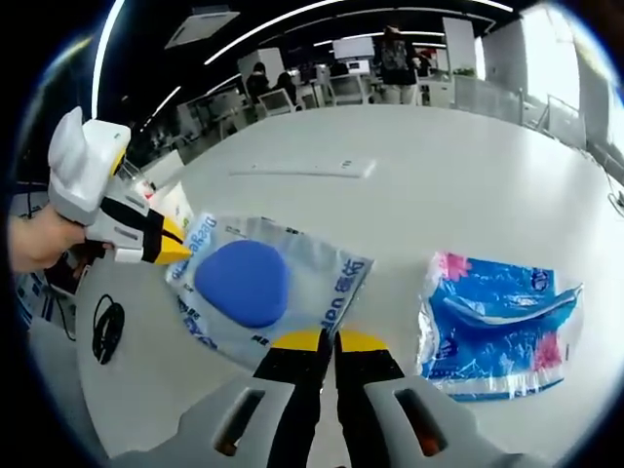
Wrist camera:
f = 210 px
- The spot at pixel (418, 237) and the spot at pixel (377, 73): which is further from the camera?
= spot at pixel (377, 73)
- Hey, which is nearer the camera, the spot at pixel (413, 212) or the spot at pixel (369, 182)?
= spot at pixel (413, 212)
- What's the range from the camera to the spot at pixel (339, 242), in millimetres?
= 189
- Could you estimate how far the spot at pixel (376, 229) is from the camera, in millimetres?
= 190
- From this vantage point, how far off is the spot at pixel (376, 225), in millimetres?
= 194
- Between the spot at pixel (376, 229) and the spot at pixel (369, 182), what's the distance, in millimetres?
= 87
